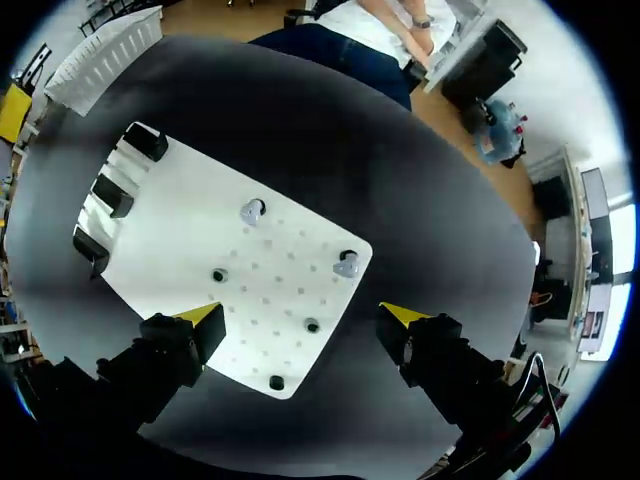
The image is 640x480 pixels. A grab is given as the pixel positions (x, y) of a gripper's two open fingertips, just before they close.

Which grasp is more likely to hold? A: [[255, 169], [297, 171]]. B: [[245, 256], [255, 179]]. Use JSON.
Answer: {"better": "B", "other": "misses"}

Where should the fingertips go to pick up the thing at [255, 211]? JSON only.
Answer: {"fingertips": [[232, 215], [276, 218]]}

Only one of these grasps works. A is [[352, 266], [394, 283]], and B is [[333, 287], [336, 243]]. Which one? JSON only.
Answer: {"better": "B", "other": "finger_hits_object"}

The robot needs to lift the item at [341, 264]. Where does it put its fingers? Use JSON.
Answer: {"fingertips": [[338, 290], [339, 241]]}

